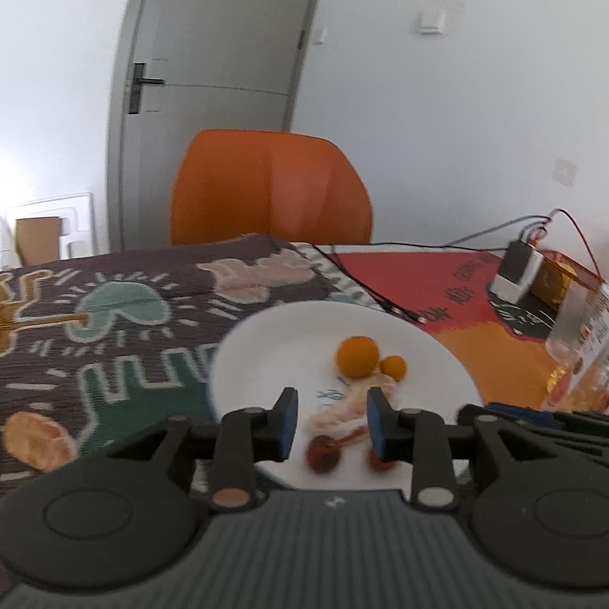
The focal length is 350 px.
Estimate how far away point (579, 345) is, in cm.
30.9
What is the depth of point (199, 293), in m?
0.363
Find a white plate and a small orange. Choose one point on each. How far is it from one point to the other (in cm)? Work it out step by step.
White plate: at (285, 345), depth ≈ 29.7 cm
Small orange: at (357, 356), depth ≈ 28.7 cm
Offset in the image plane ≈ 6.2 cm
Depth offset = 29.7 − 28.7 = 1.0 cm
Straight-line distance = √(offset in the image plane² + depth offset²) = √(6.2² + 1.0²) = 6.3 cm
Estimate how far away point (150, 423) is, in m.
0.216
